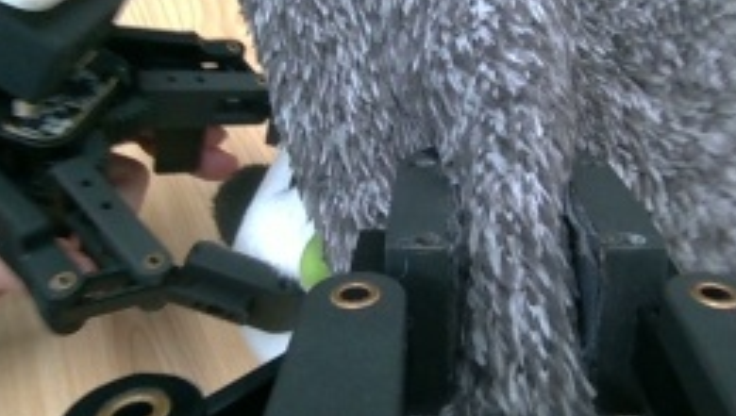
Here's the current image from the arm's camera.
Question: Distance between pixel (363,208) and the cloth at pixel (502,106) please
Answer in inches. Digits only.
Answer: 1.1

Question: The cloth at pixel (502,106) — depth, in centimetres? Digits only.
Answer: 8.7

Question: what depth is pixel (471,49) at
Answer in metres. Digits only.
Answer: 0.090

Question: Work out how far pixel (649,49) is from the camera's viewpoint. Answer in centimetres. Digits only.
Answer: 11.9

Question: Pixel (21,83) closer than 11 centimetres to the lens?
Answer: no

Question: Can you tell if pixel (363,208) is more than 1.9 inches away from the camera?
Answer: yes

